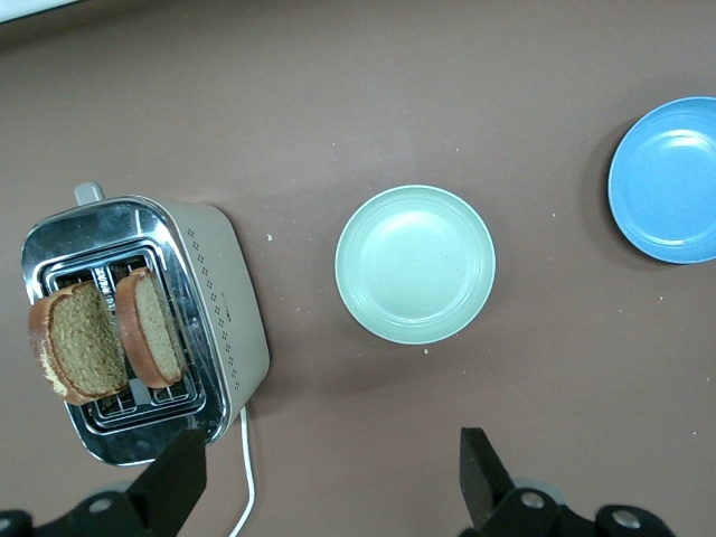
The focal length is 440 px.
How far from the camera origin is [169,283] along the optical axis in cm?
39.2

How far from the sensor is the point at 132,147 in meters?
0.560

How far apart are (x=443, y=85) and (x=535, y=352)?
365 millimetres

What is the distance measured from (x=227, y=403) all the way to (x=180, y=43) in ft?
1.466

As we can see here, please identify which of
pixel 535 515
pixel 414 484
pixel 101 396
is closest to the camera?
pixel 535 515

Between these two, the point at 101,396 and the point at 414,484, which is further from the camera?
the point at 414,484

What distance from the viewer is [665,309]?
22.07 inches

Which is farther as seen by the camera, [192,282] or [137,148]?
[137,148]

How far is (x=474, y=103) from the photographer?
540 mm

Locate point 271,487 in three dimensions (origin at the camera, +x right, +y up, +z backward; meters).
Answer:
(-0.127, -0.301, -0.607)

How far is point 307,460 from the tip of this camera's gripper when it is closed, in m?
0.484

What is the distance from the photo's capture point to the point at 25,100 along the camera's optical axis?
0.556m

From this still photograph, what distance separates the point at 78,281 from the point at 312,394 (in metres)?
0.314

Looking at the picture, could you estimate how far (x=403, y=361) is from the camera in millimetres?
581

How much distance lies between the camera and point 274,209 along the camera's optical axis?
56.3cm

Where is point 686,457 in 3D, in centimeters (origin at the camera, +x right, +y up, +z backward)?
(44.0, -24.9, -58.3)

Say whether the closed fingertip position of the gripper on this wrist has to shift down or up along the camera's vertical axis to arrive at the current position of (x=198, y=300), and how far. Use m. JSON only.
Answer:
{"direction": "up", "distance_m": 0.037}

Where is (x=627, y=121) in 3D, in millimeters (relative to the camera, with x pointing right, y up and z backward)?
(331, 190, -536)

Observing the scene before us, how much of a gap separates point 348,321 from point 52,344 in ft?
1.068

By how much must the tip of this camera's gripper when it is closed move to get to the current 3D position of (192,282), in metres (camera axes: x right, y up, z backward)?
(-0.144, 0.054, -0.233)

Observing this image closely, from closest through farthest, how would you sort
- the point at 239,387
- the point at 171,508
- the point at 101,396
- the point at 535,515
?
the point at 535,515, the point at 171,508, the point at 101,396, the point at 239,387

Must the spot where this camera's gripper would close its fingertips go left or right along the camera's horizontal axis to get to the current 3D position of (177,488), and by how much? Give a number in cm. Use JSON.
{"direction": "left", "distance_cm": 4.4}

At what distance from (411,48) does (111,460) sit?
22.11 inches

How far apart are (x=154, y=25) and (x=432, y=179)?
0.401m

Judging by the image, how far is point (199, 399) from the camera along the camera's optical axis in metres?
0.406

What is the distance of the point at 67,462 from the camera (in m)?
0.612

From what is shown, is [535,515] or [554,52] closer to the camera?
[535,515]
